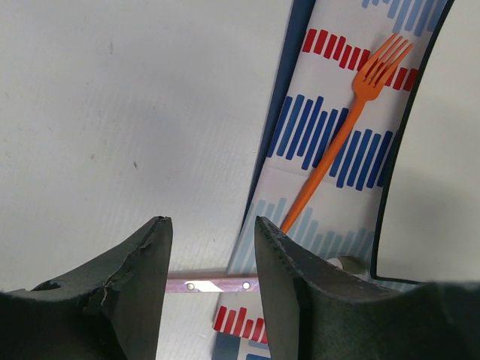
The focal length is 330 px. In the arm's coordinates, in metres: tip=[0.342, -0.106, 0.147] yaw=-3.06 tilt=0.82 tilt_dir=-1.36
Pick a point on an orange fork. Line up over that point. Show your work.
Orange fork: pixel (343, 139)
Going straight down, the gripper lands at: (234, 196)
Error right in the image ≈ 0.085 m
Error up in the image ≈ 0.045 m
Image right, in the arm's axes = (cos(yaw), sin(yaw)) = (cos(-3.06), sin(-3.06)) = (-0.997, -0.082)
Image up, in the arm's axes = (-sin(yaw), cos(yaw)) = (0.082, -0.997)
Move = error right × image right + error up × image up = 0.085 × (-0.997, -0.082) + 0.045 × (0.082, -0.997) = (-0.081, -0.052) m
New position = tip + move = (0.342, -0.106) + (-0.081, -0.052) = (0.261, -0.158) m
Length of the move = √((-0.081)² + (-0.052)²) = 0.096 m
Lined up before moving (within 0.02 m)? 0.096 ≥ 0.02, so no
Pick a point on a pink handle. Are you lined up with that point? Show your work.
Pink handle: pixel (214, 285)
Going straight down, the gripper lands at: (234, 196)
Error right in the image ≈ -0.016 m
Error up in the image ≈ -0.078 m
Image right, in the arm's axes = (cos(yaw), sin(yaw)) = (cos(-3.06), sin(-3.06)) = (-0.997, -0.082)
Image up, in the arm's axes = (-sin(yaw), cos(yaw)) = (0.082, -0.997)
Move = error right × image right + error up × image up = -0.016 × (-0.997, -0.082) + (-0.078) × (0.082, -0.997) = (0.010, 0.079) m
New position = tip + move = (0.342, -0.106) + (0.010, 0.079) = (0.352, -0.027) m
Length of the move = √(0.010² + 0.079²) = 0.080 m
Lined up (within 0.02 m)? 0.080 ≥ 0.02, so no
